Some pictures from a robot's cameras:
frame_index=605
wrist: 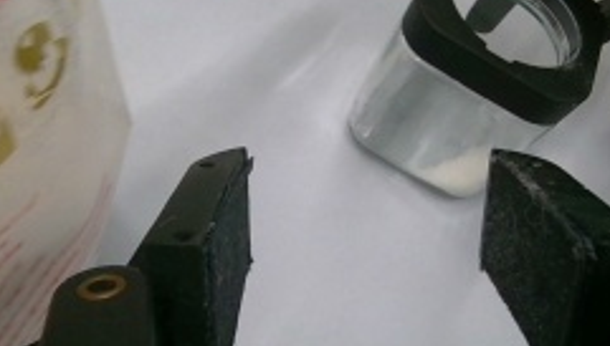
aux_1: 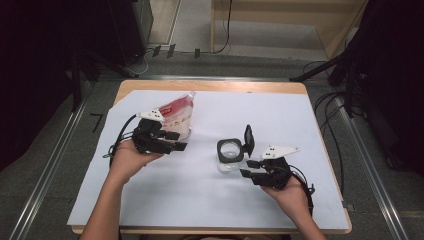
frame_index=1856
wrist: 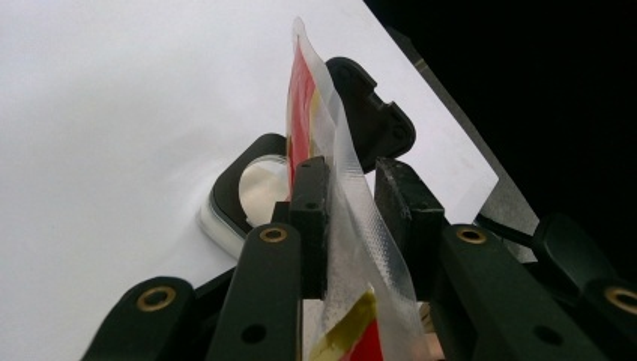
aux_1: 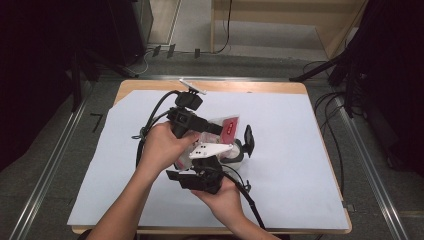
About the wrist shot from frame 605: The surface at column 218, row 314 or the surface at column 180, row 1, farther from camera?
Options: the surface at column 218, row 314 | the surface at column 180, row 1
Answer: the surface at column 180, row 1
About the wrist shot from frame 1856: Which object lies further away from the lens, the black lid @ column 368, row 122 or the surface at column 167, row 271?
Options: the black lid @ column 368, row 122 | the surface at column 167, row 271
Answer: the surface at column 167, row 271
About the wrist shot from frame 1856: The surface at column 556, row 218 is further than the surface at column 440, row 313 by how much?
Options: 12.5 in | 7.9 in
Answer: 12.5 in
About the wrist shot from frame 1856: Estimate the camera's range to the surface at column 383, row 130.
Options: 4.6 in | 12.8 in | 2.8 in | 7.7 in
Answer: 7.7 in
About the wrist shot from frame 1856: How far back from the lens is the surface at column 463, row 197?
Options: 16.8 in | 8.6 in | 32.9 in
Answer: 16.8 in
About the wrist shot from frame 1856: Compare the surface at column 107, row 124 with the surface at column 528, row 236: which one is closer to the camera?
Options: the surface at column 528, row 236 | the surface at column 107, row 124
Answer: the surface at column 107, row 124
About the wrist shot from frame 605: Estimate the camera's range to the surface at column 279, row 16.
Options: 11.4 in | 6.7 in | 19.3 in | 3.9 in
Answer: 11.4 in
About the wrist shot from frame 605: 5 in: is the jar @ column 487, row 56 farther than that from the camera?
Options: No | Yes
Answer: Yes
